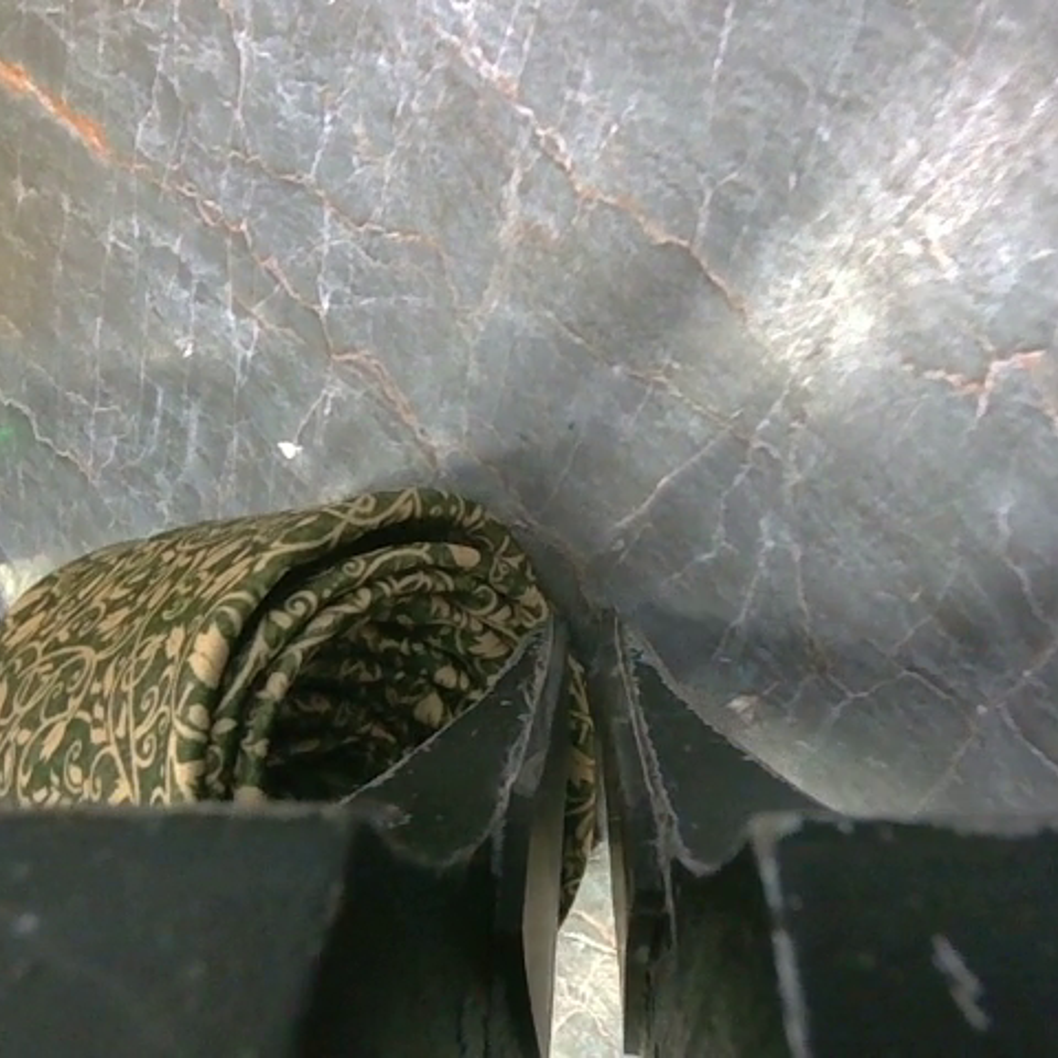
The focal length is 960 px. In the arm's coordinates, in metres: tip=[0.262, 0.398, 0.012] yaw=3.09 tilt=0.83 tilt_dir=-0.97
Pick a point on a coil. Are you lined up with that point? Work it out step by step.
Coil: pixel (217, 649)
Going straight down, the gripper lands at: (607, 626)
Gap right in the image ≈ -0.022 m
Gap up in the image ≈ 0.010 m (measured parallel to the ground, though from here the point appears below the landing spot)
Image right, in the arm's axes = (cos(yaw), sin(yaw)) = (cos(3.09), sin(3.09)) = (-0.999, 0.052)
Image up, in the arm's axes = (-sin(yaw), cos(yaw)) = (-0.052, -0.999)
Move = gap right × image right + gap up × image up = -0.022 × (-0.999, 0.052) + 0.010 × (-0.052, -0.999) = (0.021, -0.011) m
Target = tip + move = (0.262, 0.398) + (0.021, -0.011) = (0.283, 0.387) m
Distance to move = √(0.021² + (-0.011)²) = 0.024 m
Lined up (within 0.02 m)? 0.024 ≥ 0.02, so no
